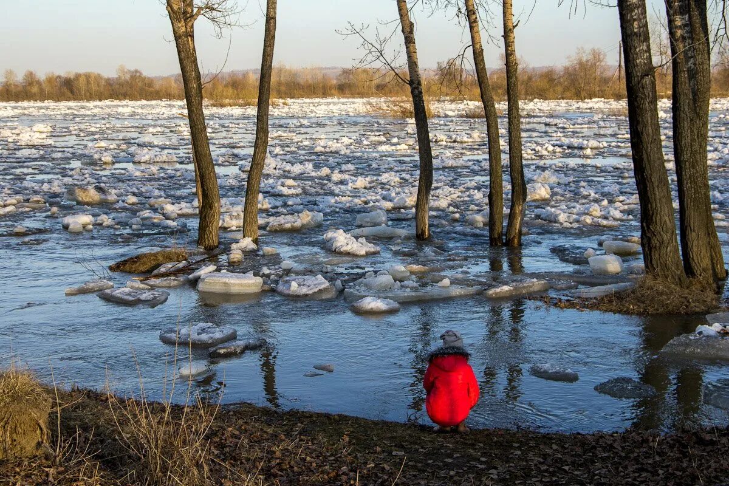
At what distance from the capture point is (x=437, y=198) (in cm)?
1745

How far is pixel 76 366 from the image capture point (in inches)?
258

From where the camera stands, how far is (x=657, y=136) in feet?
26.3

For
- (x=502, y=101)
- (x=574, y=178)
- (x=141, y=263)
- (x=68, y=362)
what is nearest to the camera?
(x=68, y=362)

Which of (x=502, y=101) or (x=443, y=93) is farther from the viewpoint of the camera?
(x=502, y=101)

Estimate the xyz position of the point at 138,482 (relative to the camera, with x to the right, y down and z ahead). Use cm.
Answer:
(-113, 120, 369)

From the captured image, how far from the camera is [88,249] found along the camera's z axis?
12.2 m

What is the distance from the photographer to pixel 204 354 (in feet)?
22.8

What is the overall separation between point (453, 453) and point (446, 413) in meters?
0.39

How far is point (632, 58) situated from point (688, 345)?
312cm

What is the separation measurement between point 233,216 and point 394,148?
57.1 ft

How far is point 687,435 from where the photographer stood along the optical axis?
4.71 metres

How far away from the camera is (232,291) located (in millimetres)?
9438

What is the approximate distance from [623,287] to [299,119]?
1820 inches

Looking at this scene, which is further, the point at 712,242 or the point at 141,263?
the point at 141,263

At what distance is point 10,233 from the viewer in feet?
44.2

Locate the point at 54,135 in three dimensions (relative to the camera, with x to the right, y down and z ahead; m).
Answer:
(-16.99, -5.92, 40.53)

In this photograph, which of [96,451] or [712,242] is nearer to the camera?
[96,451]

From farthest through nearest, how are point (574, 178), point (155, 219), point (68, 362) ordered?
1. point (574, 178)
2. point (155, 219)
3. point (68, 362)

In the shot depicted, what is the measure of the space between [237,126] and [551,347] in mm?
40917

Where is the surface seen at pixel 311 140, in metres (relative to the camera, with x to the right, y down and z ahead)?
(-2.55, -4.90, 35.38)

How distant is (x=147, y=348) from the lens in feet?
23.4

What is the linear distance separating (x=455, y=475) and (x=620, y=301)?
5.00 meters
